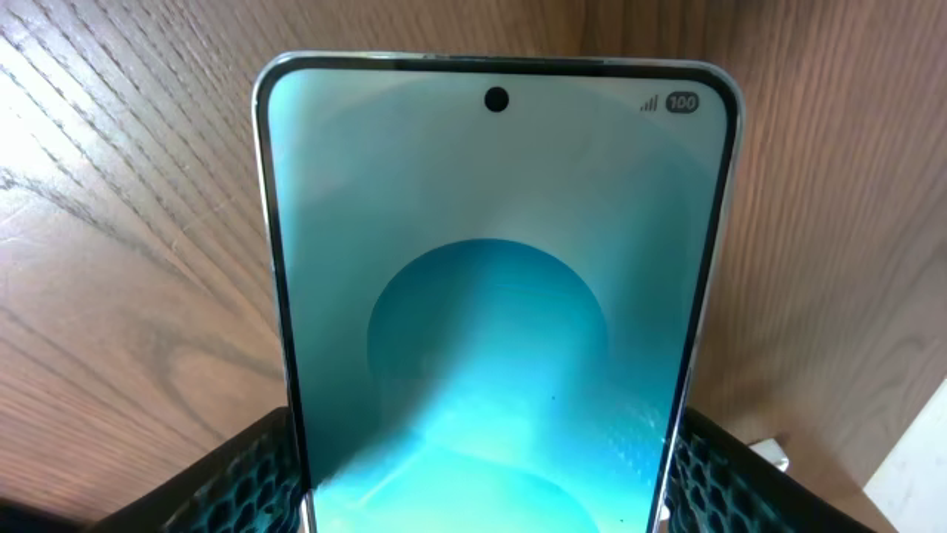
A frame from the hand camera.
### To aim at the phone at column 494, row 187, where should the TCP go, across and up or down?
right: 0.1 in and up: 2.0 in

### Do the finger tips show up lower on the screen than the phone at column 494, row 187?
yes

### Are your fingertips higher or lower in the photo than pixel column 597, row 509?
higher

